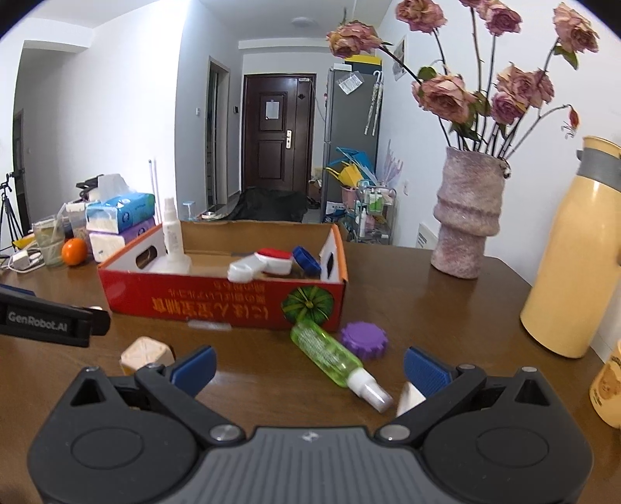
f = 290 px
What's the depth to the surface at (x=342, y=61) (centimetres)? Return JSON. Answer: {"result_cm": 359.8}
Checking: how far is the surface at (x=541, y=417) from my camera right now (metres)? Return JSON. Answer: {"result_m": 0.049}
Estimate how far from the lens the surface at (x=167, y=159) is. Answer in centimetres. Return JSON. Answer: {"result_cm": 241.0}
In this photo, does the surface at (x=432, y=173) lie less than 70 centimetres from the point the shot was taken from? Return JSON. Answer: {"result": false}
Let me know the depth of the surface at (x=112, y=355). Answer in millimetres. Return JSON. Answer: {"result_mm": 273}
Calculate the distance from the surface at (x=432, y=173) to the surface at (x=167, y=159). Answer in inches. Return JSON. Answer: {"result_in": 94.4}
